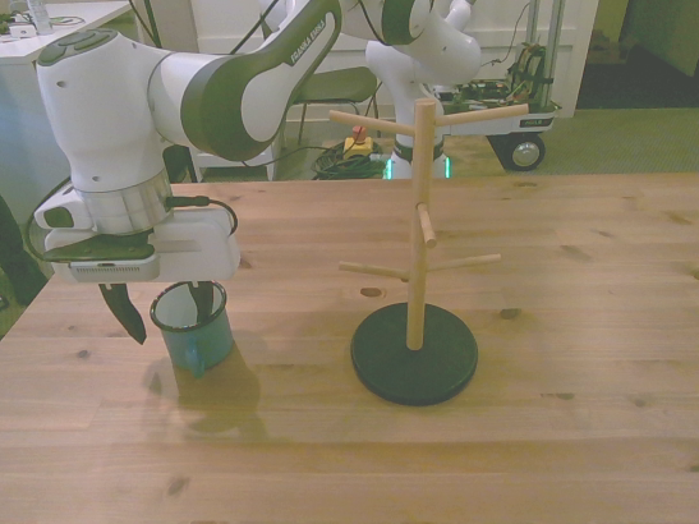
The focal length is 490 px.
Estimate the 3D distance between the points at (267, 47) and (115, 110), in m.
0.154
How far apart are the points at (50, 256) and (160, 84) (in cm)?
22.2
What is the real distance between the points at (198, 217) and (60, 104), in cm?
15.7
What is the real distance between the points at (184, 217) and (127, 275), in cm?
10.2
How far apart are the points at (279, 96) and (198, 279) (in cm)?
21.8
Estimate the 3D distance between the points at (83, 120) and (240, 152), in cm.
13.4
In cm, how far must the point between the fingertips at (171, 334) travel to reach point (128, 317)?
5.4
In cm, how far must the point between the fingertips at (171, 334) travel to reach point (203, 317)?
6.3
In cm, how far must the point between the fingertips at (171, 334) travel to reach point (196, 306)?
7.1
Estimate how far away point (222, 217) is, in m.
0.510
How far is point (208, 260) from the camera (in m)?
0.520
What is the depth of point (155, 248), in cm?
52.0
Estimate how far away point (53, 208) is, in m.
0.483
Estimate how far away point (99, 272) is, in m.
0.537
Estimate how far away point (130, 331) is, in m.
0.588
